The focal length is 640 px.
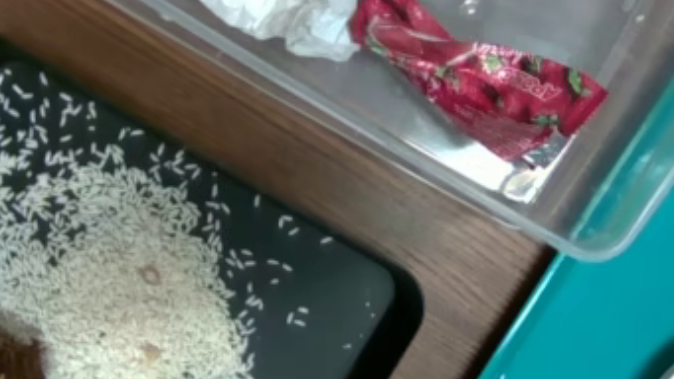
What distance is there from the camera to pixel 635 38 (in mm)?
354

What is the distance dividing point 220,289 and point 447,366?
0.451 ft

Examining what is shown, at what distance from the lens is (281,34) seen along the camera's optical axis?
1.041 feet

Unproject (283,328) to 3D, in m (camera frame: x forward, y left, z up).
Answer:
(0.361, 0.030, -0.078)

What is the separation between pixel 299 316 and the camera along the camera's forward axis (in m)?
0.36

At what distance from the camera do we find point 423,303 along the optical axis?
0.36 m

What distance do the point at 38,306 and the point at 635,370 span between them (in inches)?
13.45

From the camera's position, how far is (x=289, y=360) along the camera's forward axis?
36.2 centimetres

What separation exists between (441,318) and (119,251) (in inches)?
7.23

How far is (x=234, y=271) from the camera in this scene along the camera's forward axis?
0.36m

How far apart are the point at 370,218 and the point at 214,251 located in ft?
0.29

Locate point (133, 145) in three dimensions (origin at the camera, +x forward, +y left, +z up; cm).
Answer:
(35.1, 10.9, 2.4)

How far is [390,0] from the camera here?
0.34 meters

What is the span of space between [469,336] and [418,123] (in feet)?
0.41

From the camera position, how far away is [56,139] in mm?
349

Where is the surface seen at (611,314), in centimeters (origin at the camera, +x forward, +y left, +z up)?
(36.5, -16.0, -7.3)

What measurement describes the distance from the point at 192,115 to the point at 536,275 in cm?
21.3

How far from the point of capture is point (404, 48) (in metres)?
0.32
